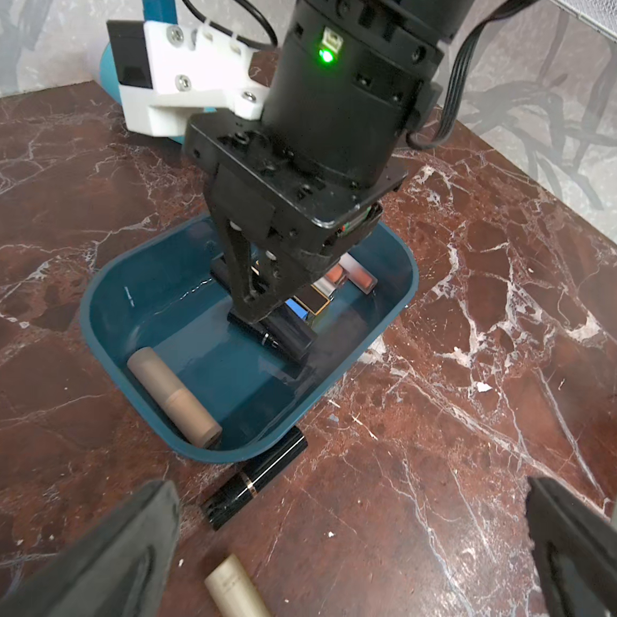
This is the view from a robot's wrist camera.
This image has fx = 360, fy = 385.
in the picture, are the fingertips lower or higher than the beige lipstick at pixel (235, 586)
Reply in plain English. The fingertips are higher in the picture.
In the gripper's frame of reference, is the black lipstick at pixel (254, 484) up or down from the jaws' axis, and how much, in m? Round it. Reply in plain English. The up/down offset of the black lipstick at pixel (254, 484) from the tool axis, in gripper coordinates, is 0.13 meters down.
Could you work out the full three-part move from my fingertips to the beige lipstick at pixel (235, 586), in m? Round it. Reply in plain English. The beige lipstick at pixel (235, 586) is 0.07 meters to the left, 0.15 meters down and 0.06 meters forward.
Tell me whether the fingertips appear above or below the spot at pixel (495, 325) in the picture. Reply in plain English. The fingertips appear below the spot at pixel (495, 325) in the picture.
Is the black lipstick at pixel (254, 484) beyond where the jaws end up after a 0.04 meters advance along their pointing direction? Yes.
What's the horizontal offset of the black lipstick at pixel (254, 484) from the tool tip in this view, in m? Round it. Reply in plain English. Approximately 0.06 meters to the left.
